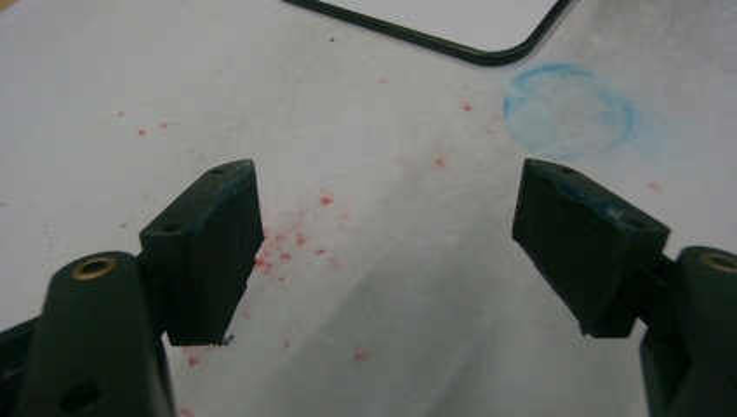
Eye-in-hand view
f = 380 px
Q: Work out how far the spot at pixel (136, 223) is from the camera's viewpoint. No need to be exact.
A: It's roughly 16 centimeters from the lens.
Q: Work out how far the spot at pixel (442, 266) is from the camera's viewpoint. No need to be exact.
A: It's roughly 12 centimeters from the lens.
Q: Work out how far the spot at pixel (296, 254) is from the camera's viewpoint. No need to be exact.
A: It's roughly 14 centimeters from the lens.
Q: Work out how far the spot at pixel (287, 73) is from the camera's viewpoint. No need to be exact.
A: It's roughly 19 centimeters from the lens.
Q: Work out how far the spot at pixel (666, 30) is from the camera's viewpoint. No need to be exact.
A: It's roughly 15 centimeters from the lens.
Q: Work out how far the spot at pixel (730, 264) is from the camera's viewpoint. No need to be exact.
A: It's roughly 7 centimeters from the lens.
